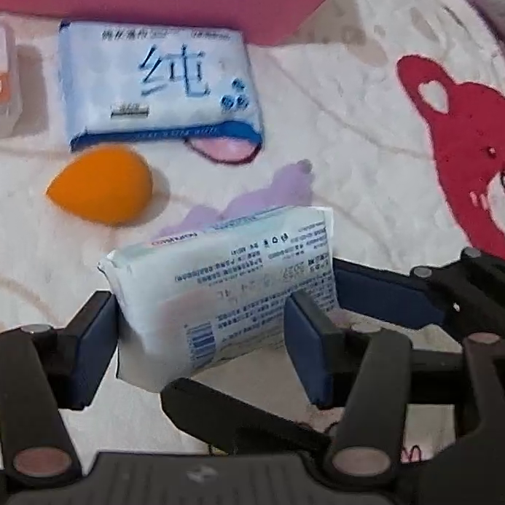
Q1. Is the blue wet-wipe pack near column 160, row 85 or the orange sponge near column 102, row 187 longer in real life?
A1. blue wet-wipe pack

Q2. In camera terms, the target is the blue wet-wipe pack near column 160, row 85: what left/right, up/down and forward/back move should the orange sponge near column 102, row 187 make to get there? I need it in inches. Positive means right and down and forward.
A2. (1.0, -2.3, 1.9)

